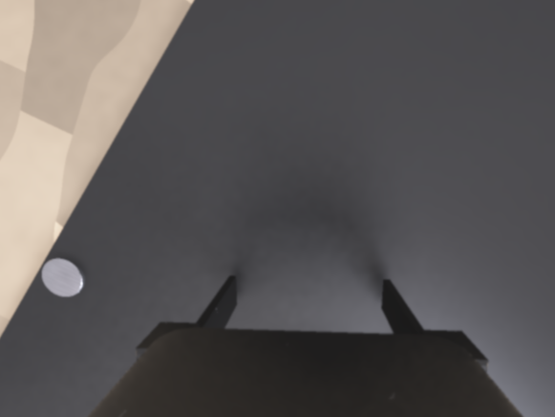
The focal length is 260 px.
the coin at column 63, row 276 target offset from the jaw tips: left 129 mm, up 6 mm, back 0 mm
